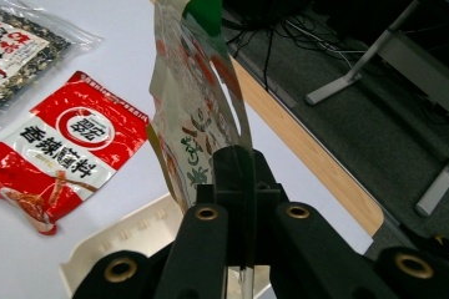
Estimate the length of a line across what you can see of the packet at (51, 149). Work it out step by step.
Physical span ~ 20.7 cm
Edges: (1, 198), (110, 92)
Apparent span = sqrt((110 - 1)**2 + (198 - 92)**2) = 152 px
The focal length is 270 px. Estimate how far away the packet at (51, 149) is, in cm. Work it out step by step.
Depth = focal length * physical span / apparent span = 270 * 20.7 / 152 = 36.8 cm
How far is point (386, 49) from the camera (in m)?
1.44
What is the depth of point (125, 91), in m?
0.45
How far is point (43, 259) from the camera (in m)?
0.31
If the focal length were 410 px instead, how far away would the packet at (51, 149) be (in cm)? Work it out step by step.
Depth = focal length * physical span / apparent span = 410 * 20.7 / 152 = 55.8 cm
